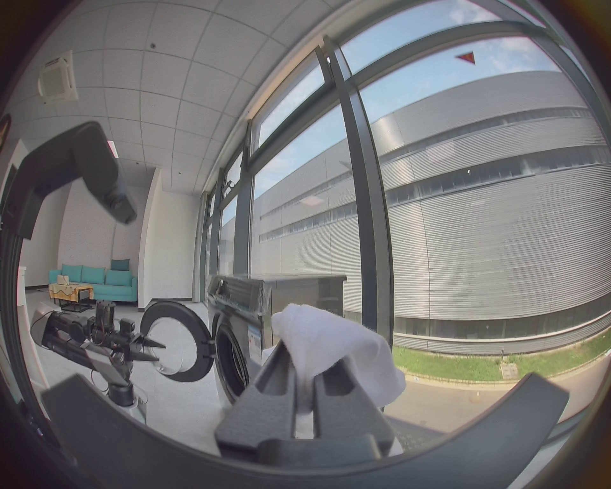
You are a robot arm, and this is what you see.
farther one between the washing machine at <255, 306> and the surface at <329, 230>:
The surface at <329, 230>.
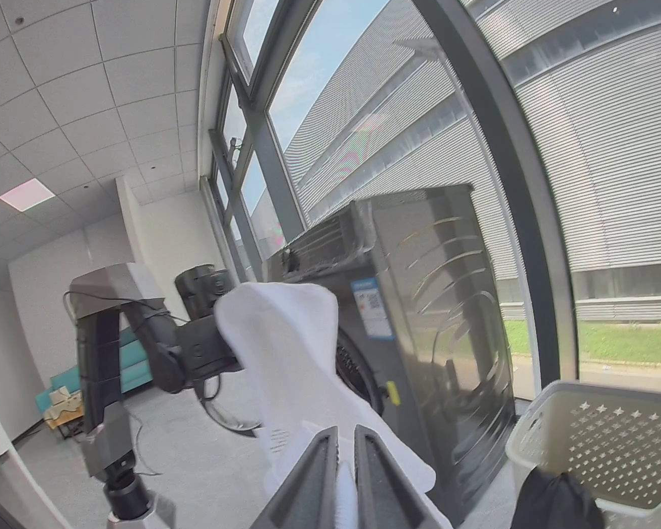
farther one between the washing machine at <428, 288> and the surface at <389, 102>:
The surface at <389, 102>.
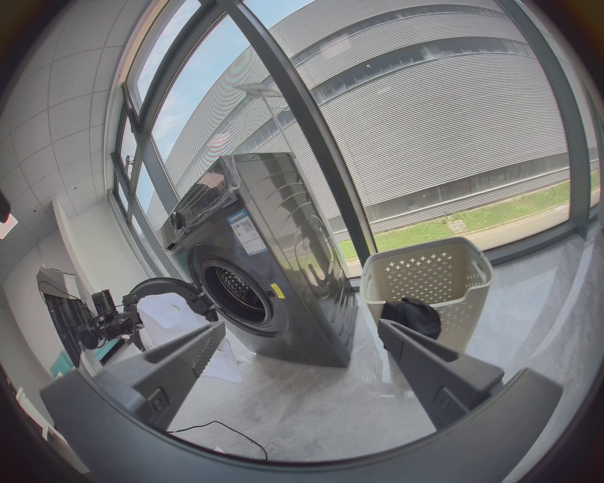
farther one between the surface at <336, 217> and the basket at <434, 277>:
The surface at <336, 217>.
